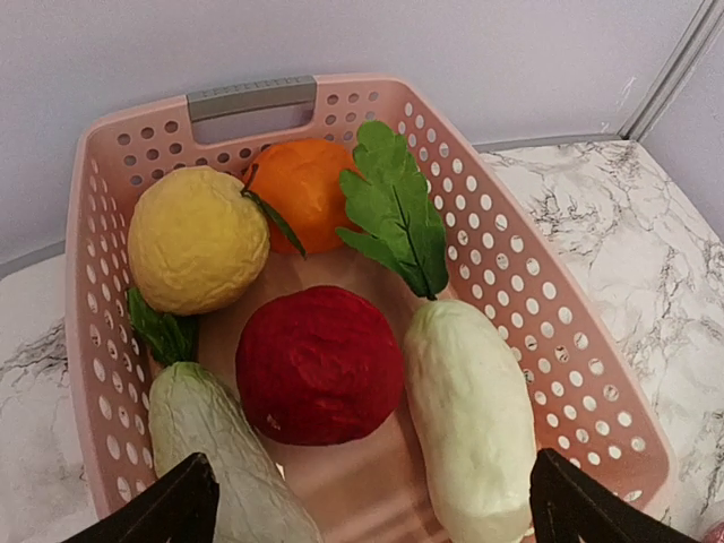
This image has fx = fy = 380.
Operator: which direction should the robot hand go, and how much, to face the yellow fruit located at (195, 238) straight on
A. 0.080 metres to the left, then 0.037 metres up
B. 0.080 metres to the left, then 0.037 metres down
C. 0.080 metres to the right, then 0.037 metres down
D. 0.080 metres to the right, then 0.037 metres up
Robot: A
Operator: fingertips to the pink basket located at (566, 339), forward component along the approach axis only?
A. 0.565 metres
B. 0.155 metres
C. 0.296 metres
D. 0.081 metres
Robot: D
Operator: Would the tool's pointing direction hit within 0.05 metres of the pink basket located at (566, 339)?
A. Yes
B. No
Robot: B
Operator: What's the depth to the yellow fruit located at (195, 238)?
A. 0.309 metres
B. 0.160 metres
Robot: B
